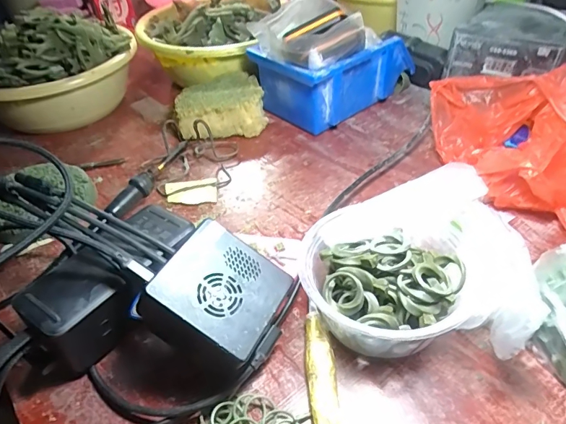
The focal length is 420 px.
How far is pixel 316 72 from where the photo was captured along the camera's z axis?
460 mm

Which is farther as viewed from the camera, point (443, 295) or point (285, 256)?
point (285, 256)

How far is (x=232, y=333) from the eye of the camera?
0.248 metres

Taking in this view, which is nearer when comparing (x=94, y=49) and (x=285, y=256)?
(x=285, y=256)

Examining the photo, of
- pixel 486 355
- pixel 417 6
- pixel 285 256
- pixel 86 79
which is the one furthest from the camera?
pixel 417 6

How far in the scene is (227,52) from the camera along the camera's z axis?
54.0 cm

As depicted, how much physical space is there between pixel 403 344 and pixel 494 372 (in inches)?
2.79

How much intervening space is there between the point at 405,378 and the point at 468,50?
1.279ft

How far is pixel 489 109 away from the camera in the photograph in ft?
1.543

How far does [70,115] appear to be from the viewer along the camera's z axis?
529 millimetres

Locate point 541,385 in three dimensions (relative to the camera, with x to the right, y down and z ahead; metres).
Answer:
(0.167, 0.112, 0.263)

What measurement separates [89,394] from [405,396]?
21.3cm

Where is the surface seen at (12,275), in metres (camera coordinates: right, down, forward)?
(-0.242, 0.057, 0.364)

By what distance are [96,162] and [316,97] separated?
0.264 m

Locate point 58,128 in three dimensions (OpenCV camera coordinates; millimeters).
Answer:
(-288, -106, 539)

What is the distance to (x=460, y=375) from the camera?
0.271 meters

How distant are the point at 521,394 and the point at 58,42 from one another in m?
0.577

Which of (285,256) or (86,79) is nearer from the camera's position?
(285,256)

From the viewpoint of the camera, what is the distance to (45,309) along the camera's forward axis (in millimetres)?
261

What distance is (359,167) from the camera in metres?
0.462

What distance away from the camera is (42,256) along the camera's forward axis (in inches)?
14.97

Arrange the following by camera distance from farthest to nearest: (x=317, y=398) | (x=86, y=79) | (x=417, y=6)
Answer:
1. (x=417, y=6)
2. (x=86, y=79)
3. (x=317, y=398)

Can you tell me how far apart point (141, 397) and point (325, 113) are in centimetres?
36.2
